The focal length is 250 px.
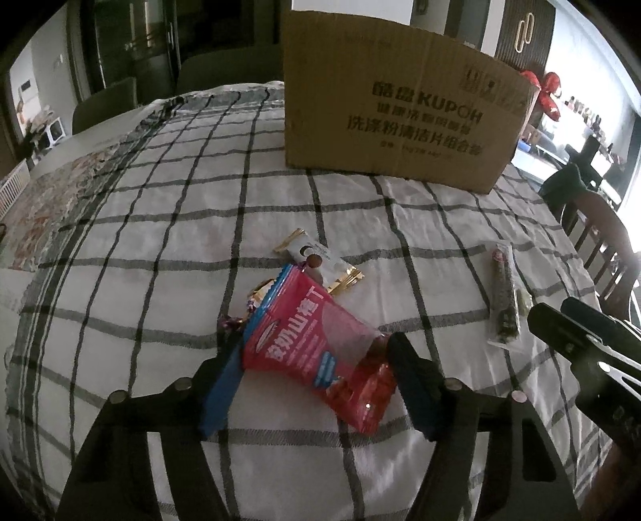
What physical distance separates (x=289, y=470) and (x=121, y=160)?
0.41m

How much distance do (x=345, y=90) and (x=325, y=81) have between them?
0.67 inches

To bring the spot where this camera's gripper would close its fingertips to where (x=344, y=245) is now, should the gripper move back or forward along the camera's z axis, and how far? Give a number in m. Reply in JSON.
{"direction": "forward", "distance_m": 0.038}

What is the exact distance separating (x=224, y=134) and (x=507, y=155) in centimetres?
33.6

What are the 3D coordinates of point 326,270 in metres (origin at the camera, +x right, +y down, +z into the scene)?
(0.005, -0.001, 0.146)

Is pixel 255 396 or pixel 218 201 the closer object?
pixel 255 396

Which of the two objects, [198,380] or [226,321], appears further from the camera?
[226,321]

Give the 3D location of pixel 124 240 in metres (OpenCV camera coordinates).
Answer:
(-0.165, -0.027, 0.162)

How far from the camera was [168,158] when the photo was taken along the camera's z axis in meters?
0.24

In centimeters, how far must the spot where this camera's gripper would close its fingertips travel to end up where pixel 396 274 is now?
6.8

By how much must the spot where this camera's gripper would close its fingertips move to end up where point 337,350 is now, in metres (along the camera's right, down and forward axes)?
(0.009, 0.000, -0.024)

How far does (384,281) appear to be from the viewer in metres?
0.15

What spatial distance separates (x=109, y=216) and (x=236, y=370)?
223 mm

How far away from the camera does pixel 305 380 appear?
0.10 m

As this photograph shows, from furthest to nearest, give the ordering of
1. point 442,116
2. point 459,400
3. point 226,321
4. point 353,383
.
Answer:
point 442,116
point 226,321
point 353,383
point 459,400

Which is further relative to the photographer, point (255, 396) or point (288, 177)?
point (288, 177)

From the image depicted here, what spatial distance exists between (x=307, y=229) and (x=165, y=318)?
11.5 centimetres

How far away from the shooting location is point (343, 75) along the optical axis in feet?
0.46

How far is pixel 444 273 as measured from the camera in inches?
6.32

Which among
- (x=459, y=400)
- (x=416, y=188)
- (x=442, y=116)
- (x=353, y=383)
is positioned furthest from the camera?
(x=416, y=188)

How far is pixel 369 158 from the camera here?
0.20 meters

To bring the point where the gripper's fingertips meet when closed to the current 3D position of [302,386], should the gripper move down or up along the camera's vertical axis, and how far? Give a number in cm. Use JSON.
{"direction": "down", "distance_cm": 2.2}

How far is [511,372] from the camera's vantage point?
0.385ft

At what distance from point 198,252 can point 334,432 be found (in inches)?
5.61

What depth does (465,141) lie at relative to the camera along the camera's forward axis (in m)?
0.17

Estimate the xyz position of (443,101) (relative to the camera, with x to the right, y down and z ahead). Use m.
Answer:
(0.103, -0.140, 0.147)

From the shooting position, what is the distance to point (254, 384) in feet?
0.37
